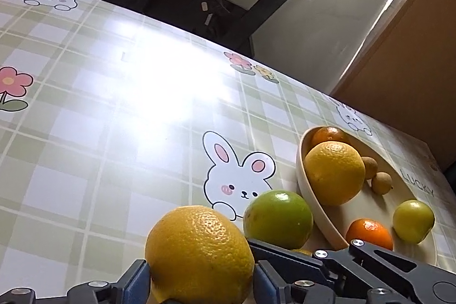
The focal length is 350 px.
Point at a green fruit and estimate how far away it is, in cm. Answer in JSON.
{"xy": [277, 219], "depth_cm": 21.3}
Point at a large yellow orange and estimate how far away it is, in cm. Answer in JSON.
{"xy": [200, 260], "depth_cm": 14.1}
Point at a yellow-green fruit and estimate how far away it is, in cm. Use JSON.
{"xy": [414, 221], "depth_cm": 30.7}
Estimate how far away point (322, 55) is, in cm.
129.2
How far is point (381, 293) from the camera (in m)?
0.090
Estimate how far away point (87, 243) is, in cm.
18.8
